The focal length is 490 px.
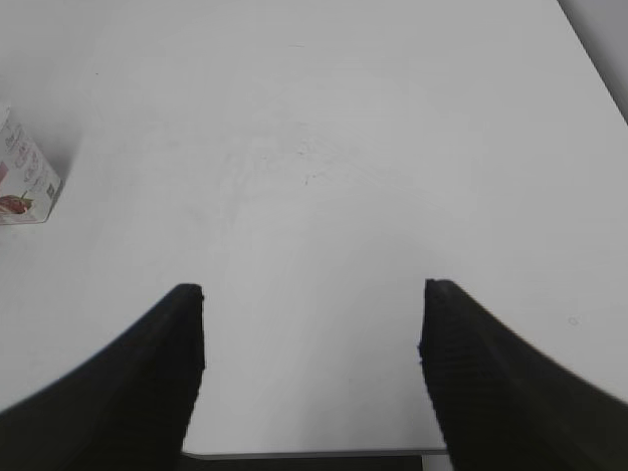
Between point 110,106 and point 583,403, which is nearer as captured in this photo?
point 583,403

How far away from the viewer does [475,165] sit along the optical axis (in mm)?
435

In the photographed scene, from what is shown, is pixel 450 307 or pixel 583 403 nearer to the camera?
pixel 583 403

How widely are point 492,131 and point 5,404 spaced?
44.7 centimetres

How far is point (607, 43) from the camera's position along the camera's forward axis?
20.54 inches

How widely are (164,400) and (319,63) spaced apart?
0.492 m

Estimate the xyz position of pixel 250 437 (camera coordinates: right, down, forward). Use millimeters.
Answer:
(-40, 128, 321)

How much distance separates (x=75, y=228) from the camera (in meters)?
0.428

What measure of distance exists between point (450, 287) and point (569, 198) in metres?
0.347

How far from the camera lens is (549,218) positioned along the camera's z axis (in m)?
0.397

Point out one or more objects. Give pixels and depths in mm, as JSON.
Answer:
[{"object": "bottle", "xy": [20, 178], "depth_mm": 405}]

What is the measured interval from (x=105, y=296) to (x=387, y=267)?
22.0 cm

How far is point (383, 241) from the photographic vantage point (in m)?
0.397

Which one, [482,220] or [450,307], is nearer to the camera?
[450,307]

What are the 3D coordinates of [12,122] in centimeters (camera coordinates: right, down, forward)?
(-23.9, -9.0, 39.3)

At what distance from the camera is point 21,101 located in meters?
0.532

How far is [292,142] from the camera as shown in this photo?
1.537 ft

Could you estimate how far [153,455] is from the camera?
89 millimetres
